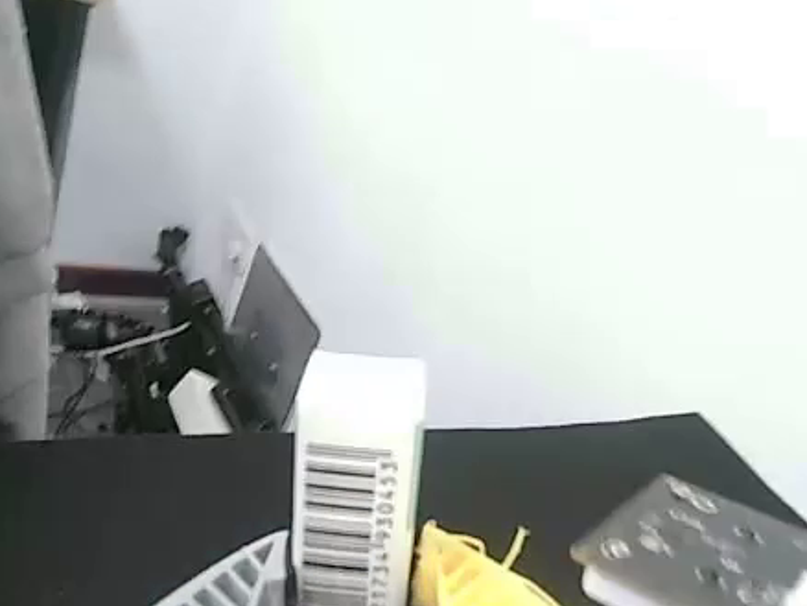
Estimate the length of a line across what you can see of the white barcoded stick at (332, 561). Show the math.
Physical size ≈ 1.9 cm
Opposite edges: (291, 558), (409, 568)
Size in pixels = √((409 − 291)² + (568 − 558)²) = 118 px
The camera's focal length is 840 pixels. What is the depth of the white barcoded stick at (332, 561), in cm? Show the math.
Distance = focal length × physical size / size in pixels = 840 × 1.9 / 118 = 13.5 cm
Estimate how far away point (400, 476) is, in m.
0.13
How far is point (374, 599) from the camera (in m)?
0.14
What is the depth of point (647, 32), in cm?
79.0
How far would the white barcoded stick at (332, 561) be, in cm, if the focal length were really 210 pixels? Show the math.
Distance = focal length × physical size / size in pixels = 210 × 1.9 / 118 = 3.4 cm
